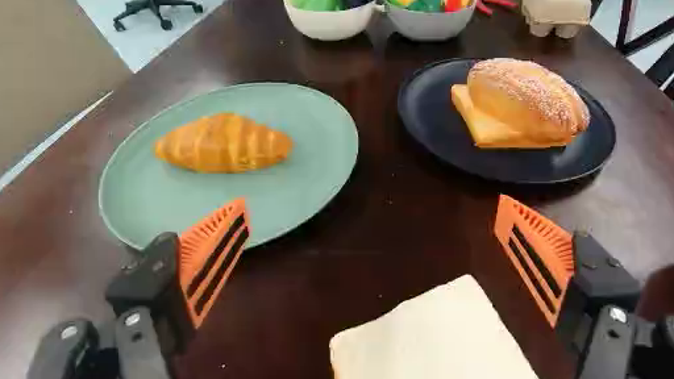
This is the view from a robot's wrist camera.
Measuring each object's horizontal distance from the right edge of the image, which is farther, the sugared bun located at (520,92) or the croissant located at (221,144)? the croissant
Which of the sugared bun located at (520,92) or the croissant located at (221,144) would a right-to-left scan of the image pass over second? the croissant
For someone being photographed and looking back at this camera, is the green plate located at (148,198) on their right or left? right
